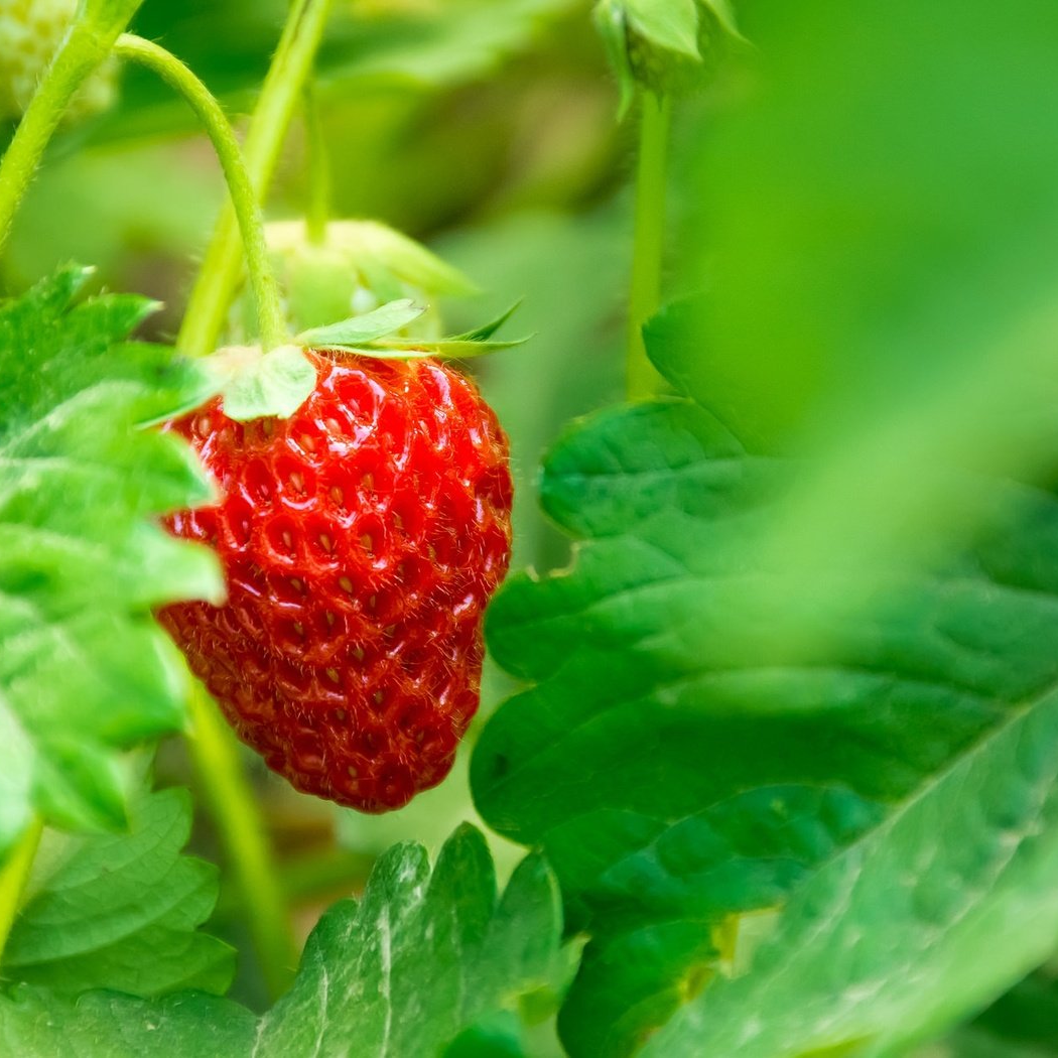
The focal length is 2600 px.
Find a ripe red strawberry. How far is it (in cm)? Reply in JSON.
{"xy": [352, 574], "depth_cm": 18.7}
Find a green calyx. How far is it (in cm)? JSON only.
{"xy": [352, 336], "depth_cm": 18.7}
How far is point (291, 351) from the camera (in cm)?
18.6
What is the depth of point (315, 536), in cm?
18.7
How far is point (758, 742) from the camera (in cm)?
18.3
